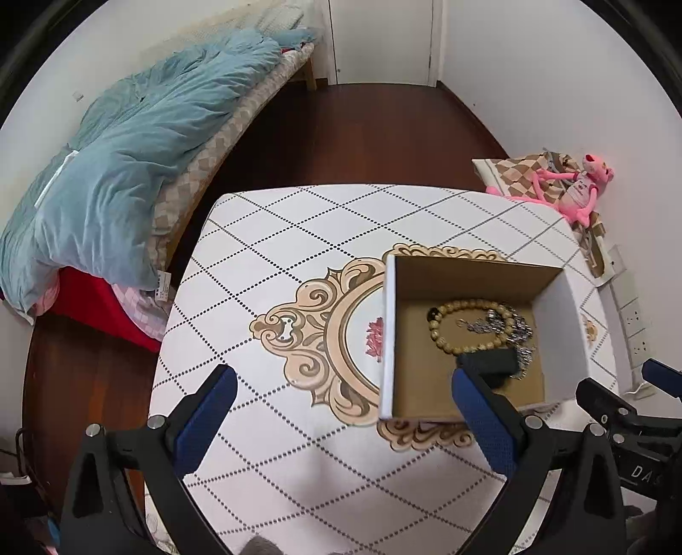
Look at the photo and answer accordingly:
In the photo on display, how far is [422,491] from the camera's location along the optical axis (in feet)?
0.549

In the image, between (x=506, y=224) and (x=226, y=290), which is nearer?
(x=226, y=290)

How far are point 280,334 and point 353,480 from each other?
0.153 m

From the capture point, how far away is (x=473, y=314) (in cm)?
24.1

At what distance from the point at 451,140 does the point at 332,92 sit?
109.5cm

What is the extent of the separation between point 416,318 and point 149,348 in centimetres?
57.2

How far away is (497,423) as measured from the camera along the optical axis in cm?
6.9

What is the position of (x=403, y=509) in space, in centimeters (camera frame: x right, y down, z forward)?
(5.2, 18.6, 16.1)

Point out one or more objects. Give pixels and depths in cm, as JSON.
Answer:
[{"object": "box", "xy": [389, 333], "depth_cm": 16.8}]

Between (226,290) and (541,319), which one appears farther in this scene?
(226,290)

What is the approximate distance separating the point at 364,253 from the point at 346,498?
0.248 metres

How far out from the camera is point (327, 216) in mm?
319

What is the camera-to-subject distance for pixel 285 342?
0.245 meters

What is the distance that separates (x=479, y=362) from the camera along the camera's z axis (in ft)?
0.547

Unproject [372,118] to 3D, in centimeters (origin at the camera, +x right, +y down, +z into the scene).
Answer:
(18.5, -103.3, 133.1)

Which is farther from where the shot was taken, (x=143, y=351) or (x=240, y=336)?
(x=143, y=351)

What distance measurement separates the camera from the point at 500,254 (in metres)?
0.277

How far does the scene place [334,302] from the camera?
0.860 feet
